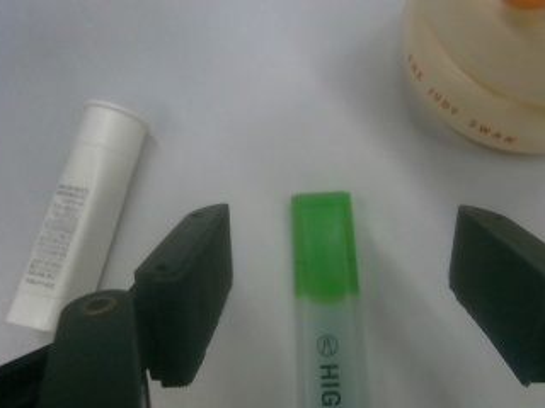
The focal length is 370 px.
Based on this photo, what's the distance between the spot at pixel (542,359) and the green-capped highlighter located at (327,288)?
Roughly 0.071 meters
Estimate the true distance between the spot at pixel (304,186) and the spot at pixel (363,67).
Roughly 0.064 meters
If you stretched a string from the spot at pixel (528,301) straight to the spot at pixel (423,104), how long would it be?
Roughly 0.113 meters
For this photo, is the green-capped highlighter located at (327,288) or the spot at pixel (304,186) closer to the camera?
The green-capped highlighter located at (327,288)
Is the spot at pixel (360,249) located more distant from the camera compared to the spot at pixel (528,301)?
Yes
Depth reading at the spot at pixel (460,29)?
Roughly 0.107 meters
The spot at pixel (542,359) and the spot at pixel (423,104): which is further from the camera?
The spot at pixel (423,104)
